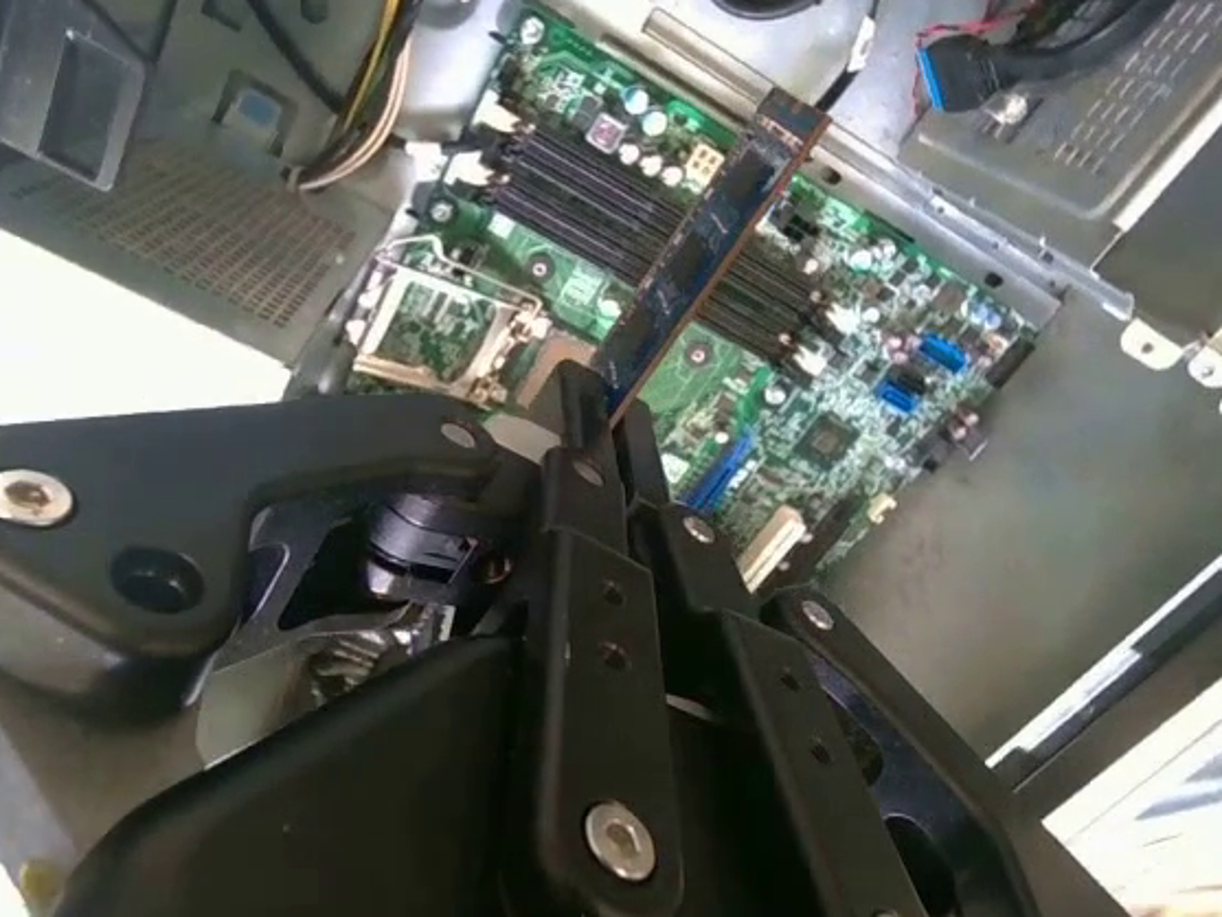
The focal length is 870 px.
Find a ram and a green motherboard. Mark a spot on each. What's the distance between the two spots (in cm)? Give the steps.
Ram: pixel (709, 251), depth ≈ 14.2 cm
Green motherboard: pixel (830, 363), depth ≈ 36.2 cm
Gap in the image plane ≈ 8.8 cm
Depth gap = 36.2 − 14.2 = 22.0 cm
Distance = √(gap in the image plane² + depth gap²) = √(8.8² + 22.0²) = 23.7 cm
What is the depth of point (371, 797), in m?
0.07
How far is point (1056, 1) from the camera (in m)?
0.26
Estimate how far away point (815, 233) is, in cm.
32.5
